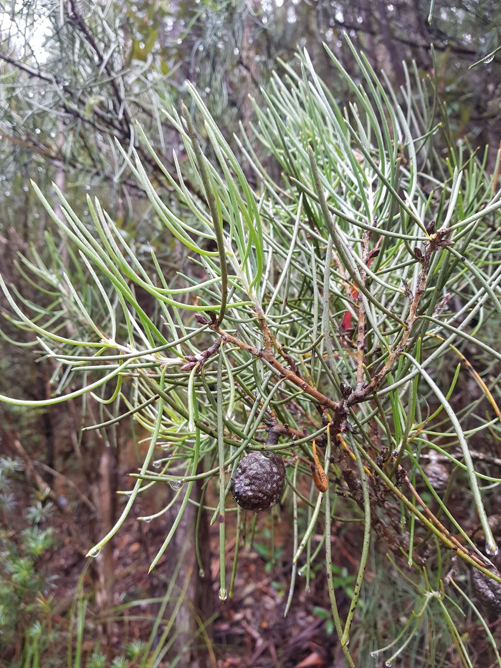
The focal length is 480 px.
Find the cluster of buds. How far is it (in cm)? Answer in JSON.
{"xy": [200, 356], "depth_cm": 20.3}
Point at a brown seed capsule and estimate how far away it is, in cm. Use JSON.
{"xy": [258, 481], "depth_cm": 19.9}
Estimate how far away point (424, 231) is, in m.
0.21
